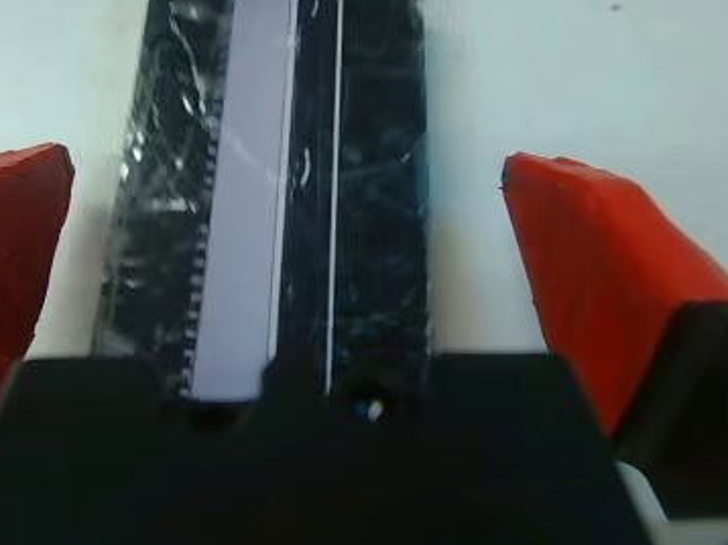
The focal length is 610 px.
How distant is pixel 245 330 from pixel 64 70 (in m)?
0.084

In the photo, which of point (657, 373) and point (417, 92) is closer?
point (657, 373)

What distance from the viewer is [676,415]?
3.27 inches

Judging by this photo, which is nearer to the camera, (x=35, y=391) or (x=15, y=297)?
(x=35, y=391)

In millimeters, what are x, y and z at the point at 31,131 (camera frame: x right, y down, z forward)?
(-75, -32, 129)

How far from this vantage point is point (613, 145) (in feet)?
0.489

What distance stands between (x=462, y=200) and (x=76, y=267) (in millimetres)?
86

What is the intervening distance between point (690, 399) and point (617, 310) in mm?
14

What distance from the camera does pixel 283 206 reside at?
0.343ft

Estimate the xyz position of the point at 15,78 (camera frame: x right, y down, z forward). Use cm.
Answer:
(-8.1, -4.5, 13.1)

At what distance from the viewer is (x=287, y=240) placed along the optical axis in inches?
4.05

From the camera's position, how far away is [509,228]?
13.9cm

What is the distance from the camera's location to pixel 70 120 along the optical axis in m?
0.131

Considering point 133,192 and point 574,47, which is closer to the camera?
point 133,192

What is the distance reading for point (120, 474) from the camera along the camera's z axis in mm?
49

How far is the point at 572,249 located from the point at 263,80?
0.200 ft

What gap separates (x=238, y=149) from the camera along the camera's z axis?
106mm

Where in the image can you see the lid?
(289, 116)
